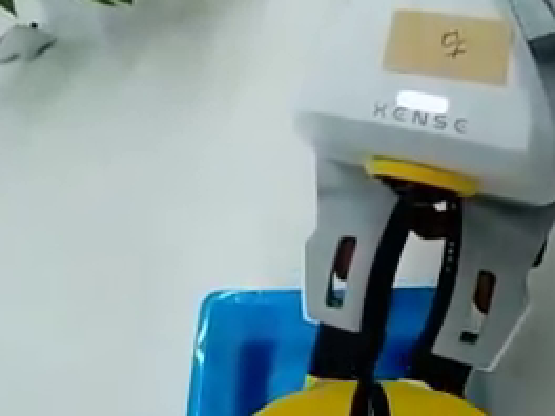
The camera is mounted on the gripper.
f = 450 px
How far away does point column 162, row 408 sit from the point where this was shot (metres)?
Depth: 0.23 m.
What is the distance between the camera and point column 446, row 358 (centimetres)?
Depth: 14 cm.
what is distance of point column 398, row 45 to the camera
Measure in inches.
Estimated at 3 in.
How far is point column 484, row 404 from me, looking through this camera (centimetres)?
It's 20 cm away.
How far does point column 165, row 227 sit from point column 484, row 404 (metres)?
roughly 0.24 m
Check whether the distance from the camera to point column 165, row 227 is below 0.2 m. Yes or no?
no
